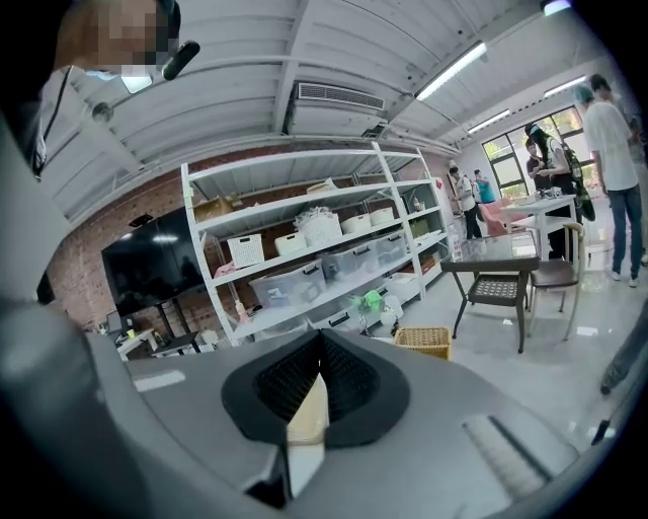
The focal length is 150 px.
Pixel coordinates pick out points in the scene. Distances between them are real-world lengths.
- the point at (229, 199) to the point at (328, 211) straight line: 84 cm.
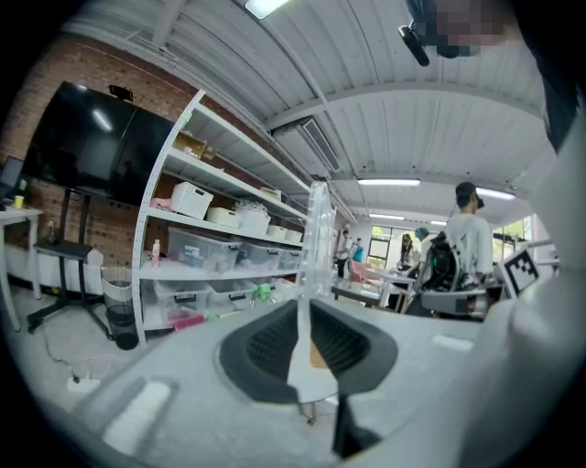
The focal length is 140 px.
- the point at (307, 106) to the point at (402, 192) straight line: 322 cm.
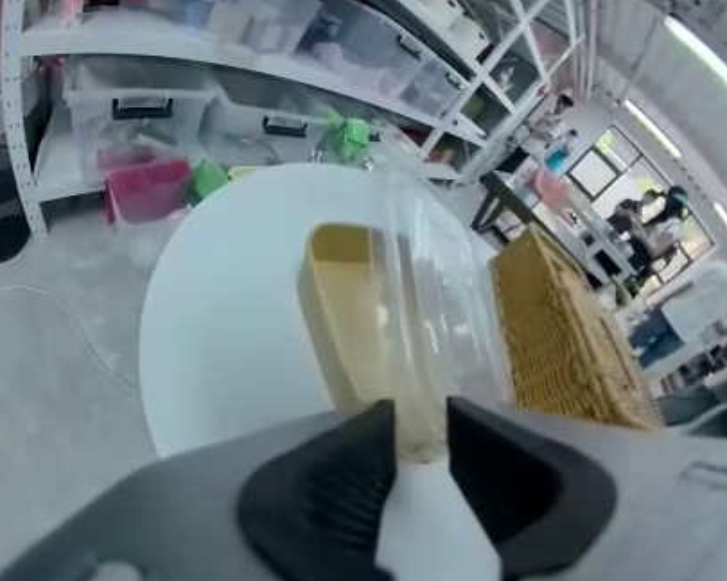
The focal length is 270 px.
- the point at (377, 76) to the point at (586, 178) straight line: 491 cm.
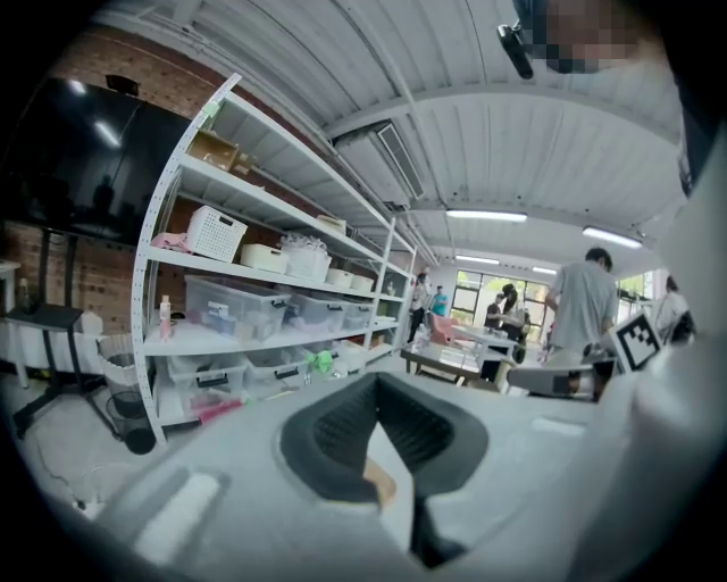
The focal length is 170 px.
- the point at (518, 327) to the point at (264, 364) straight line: 298 cm.
